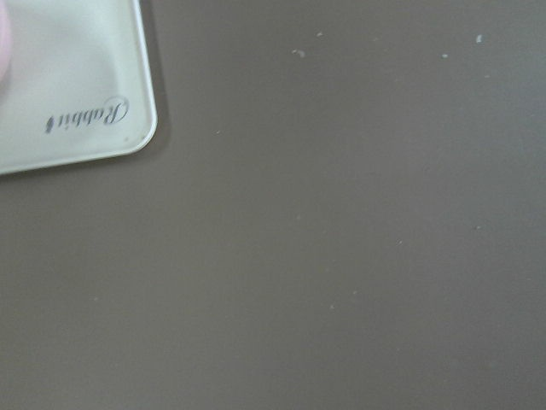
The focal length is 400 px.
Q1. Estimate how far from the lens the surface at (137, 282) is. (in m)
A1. 0.374 m

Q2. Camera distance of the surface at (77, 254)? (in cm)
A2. 38.0 cm

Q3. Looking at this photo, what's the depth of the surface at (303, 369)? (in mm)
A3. 359 mm

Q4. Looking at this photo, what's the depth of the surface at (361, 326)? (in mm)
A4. 359 mm

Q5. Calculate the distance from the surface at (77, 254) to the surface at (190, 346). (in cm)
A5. 13.9 cm

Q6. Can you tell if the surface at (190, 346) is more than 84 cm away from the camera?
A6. no

